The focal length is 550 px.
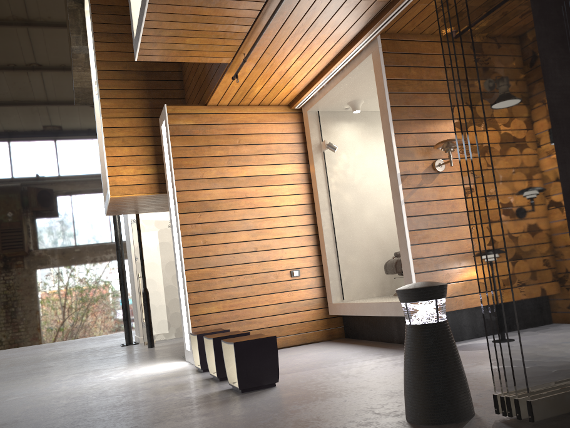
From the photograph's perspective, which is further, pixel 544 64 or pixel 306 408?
pixel 306 408

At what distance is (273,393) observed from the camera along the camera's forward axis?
13.1 feet

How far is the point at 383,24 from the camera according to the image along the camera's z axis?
5.10 meters

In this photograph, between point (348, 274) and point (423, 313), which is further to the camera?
point (348, 274)

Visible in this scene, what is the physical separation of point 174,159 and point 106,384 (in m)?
2.64

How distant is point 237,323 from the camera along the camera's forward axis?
657cm

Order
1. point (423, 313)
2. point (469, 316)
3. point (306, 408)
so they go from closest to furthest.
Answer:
point (423, 313) < point (306, 408) < point (469, 316)

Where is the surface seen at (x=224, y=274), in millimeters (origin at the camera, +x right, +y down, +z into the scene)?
(-725, 719, 6613)

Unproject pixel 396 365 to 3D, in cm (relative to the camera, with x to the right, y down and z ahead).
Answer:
(92, 125, 451)

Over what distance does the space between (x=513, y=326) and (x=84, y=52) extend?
8.95 metres

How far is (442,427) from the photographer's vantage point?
8.55ft

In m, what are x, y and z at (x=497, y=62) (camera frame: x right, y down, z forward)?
(1.01, -0.72, 2.66)

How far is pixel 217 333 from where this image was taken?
5.61m

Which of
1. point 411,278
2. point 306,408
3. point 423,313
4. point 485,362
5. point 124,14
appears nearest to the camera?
point 423,313

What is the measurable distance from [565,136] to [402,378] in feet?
6.64

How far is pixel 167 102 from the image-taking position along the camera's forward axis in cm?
795

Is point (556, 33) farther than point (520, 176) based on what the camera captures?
Yes

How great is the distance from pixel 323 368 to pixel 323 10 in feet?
10.2

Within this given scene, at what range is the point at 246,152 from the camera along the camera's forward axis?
696 centimetres

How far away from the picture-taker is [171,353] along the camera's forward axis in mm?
8024

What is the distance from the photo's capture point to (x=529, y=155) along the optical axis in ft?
8.65

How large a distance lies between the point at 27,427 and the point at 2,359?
8.55 meters

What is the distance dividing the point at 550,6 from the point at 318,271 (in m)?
4.64
